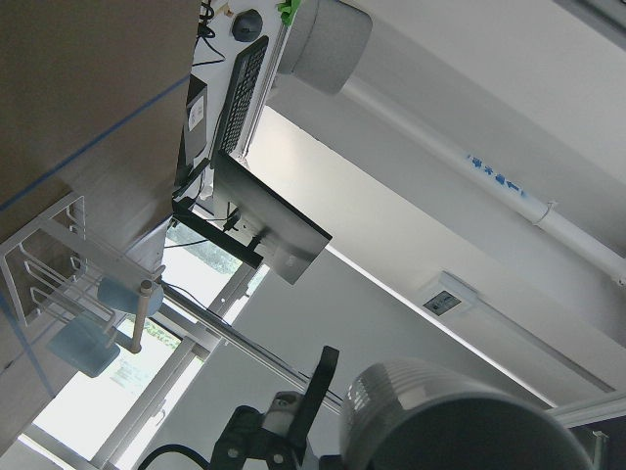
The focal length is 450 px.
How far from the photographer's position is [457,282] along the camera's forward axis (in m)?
2.588

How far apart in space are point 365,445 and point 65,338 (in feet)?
1.934

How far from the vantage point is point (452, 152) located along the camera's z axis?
2.418 metres

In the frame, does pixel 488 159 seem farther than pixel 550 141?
Yes

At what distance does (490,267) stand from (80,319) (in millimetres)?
2158

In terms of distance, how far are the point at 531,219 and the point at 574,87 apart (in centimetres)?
69.3

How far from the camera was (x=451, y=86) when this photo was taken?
255.5 cm

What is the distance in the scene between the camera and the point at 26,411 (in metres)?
1.008

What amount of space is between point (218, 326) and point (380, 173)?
136.2cm

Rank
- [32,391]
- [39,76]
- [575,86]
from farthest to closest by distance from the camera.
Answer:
[575,86], [32,391], [39,76]

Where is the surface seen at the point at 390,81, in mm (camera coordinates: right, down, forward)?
(456, -920, 2686)

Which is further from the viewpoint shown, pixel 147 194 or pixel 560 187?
pixel 560 187

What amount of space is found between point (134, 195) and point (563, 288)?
7.592 ft

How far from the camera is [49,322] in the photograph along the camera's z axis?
32.44 inches

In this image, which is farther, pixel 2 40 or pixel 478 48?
pixel 478 48

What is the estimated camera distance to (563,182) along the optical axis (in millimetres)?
2622

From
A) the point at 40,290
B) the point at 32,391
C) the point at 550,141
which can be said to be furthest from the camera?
the point at 550,141

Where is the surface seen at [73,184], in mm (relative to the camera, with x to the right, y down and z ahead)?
(-329, -73, 624)

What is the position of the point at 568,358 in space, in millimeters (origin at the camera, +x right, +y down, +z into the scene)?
(1476, 701, 2624)

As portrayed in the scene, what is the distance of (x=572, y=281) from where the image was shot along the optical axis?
8.041 ft

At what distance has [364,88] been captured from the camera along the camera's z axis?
244.8 cm

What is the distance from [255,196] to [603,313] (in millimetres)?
2225

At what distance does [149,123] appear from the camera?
0.711 m
